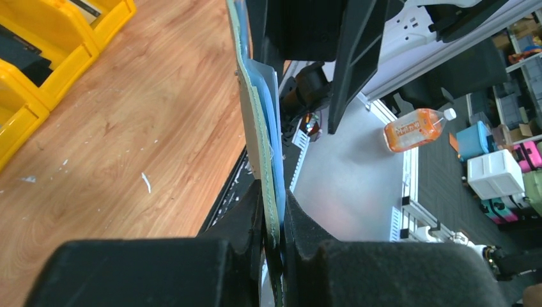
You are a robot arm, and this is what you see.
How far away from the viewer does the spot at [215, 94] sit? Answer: It's about 55.8 centimeters away.
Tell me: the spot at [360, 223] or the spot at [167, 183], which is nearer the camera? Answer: Going with the spot at [167, 183].
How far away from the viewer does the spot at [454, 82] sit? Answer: I'd estimate 222.0 centimeters.
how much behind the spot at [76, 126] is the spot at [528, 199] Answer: My estimate is 296.9 centimeters.
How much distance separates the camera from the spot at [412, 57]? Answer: That's 77.7 centimeters.
